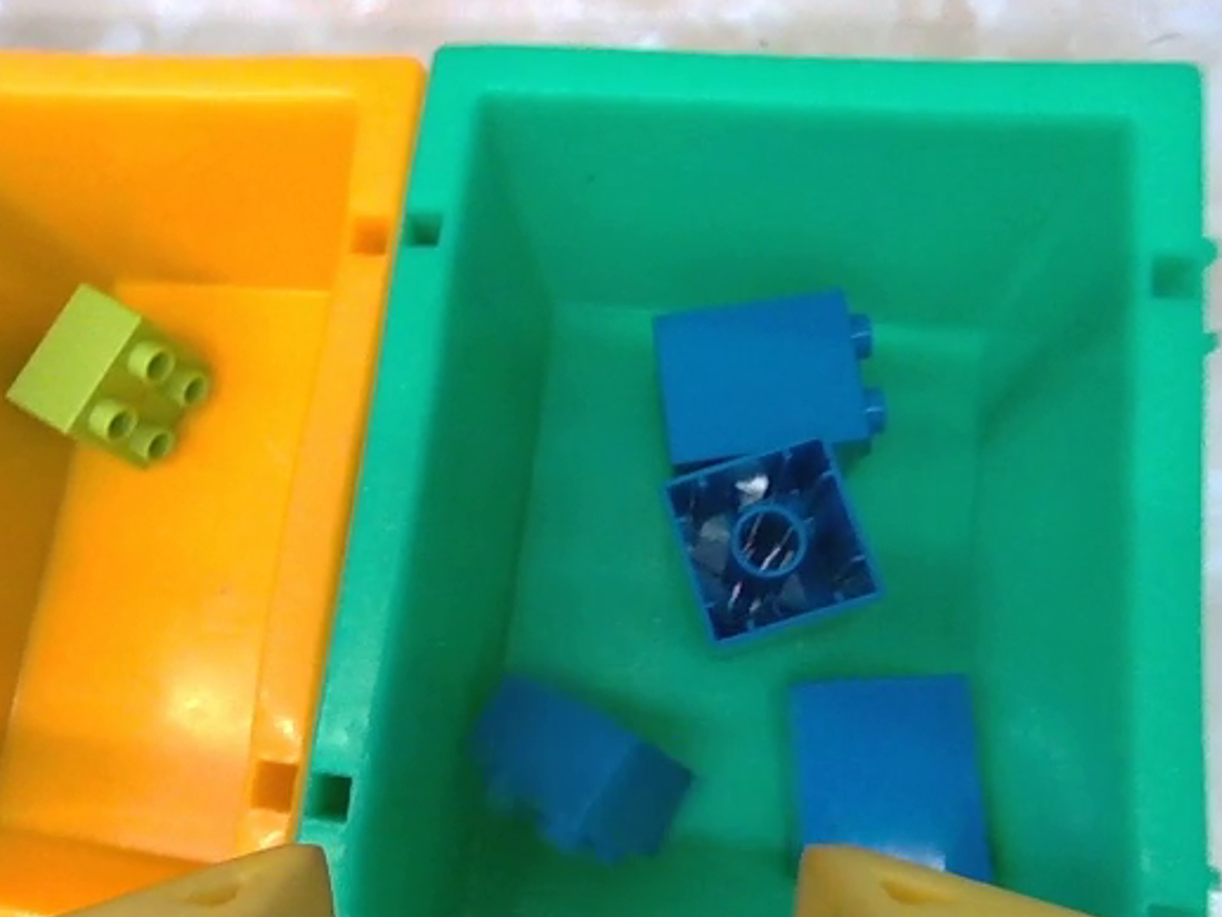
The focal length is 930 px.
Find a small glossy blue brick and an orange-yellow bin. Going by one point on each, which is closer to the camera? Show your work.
Small glossy blue brick: at (759, 376), depth ≈ 18.0 cm
Orange-yellow bin: at (62, 660), depth ≈ 22.8 cm
Comparison: 18.0 < 22.8
Answer: small glossy blue brick
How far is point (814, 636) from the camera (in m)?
0.202
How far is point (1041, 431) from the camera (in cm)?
16.1
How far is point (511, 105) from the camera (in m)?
0.153
